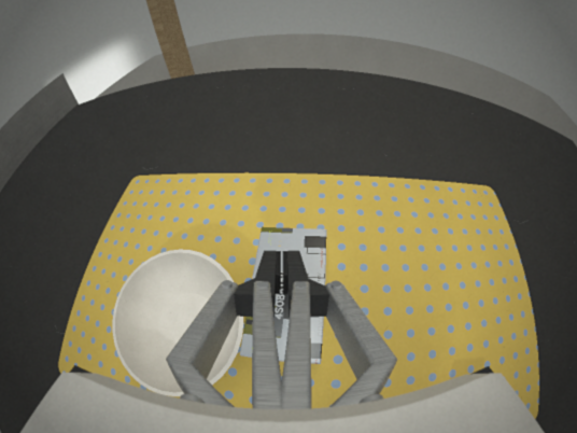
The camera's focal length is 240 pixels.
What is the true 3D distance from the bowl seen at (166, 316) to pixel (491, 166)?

around 45.5 centimetres

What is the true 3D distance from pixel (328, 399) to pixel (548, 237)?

around 34.3 centimetres

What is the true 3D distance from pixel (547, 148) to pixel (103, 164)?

around 93.2 centimetres

